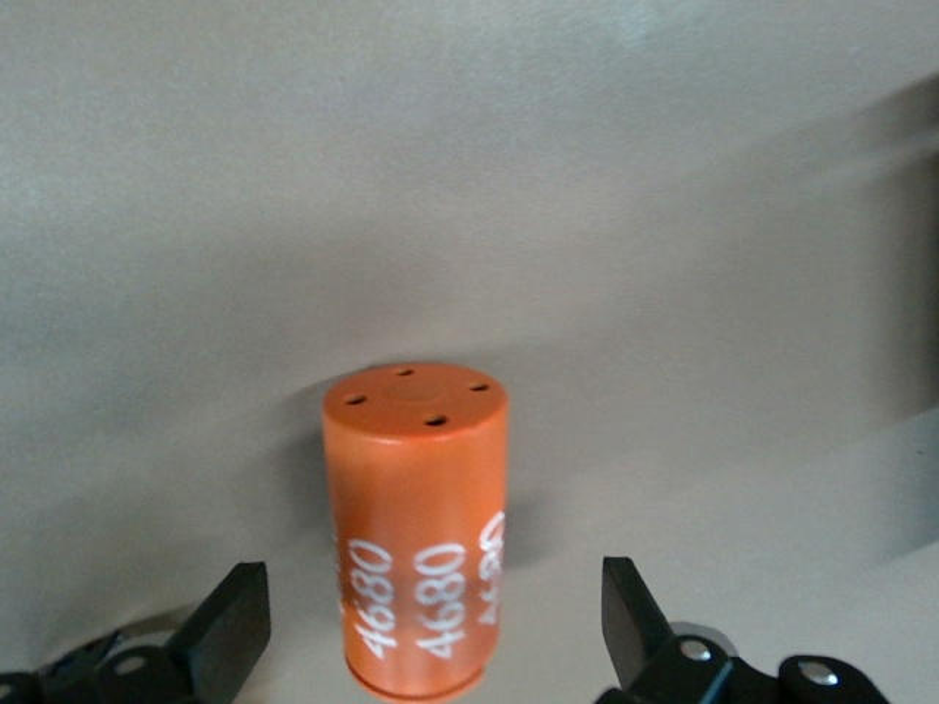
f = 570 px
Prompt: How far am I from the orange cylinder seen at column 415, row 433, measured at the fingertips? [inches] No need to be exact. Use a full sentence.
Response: The separation between the fingertips and the orange cylinder seen at column 415, row 433 measures 2 in.

